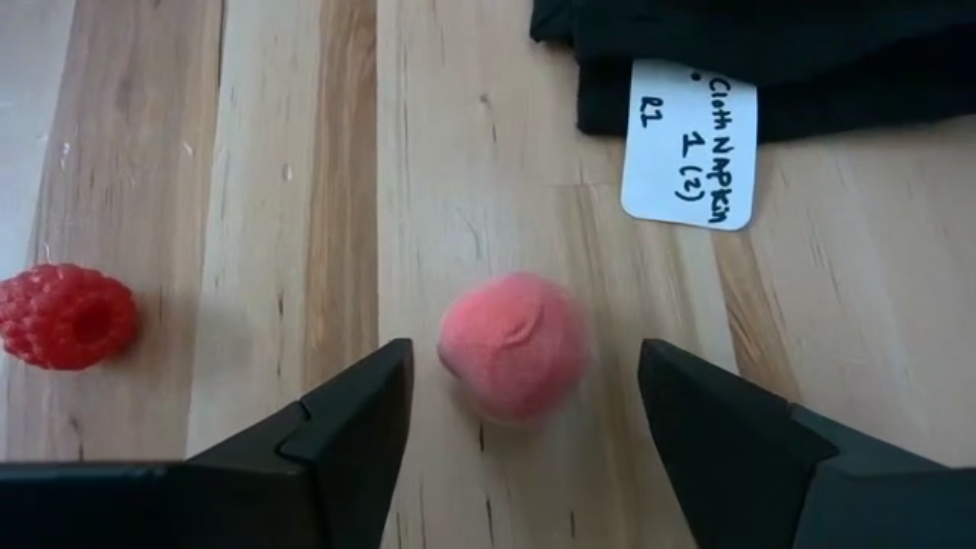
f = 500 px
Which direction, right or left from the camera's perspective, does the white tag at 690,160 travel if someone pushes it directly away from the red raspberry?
right
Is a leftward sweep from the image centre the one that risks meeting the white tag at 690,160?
no
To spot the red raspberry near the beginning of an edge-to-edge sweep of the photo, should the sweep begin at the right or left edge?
left
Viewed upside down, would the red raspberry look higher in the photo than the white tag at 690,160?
yes
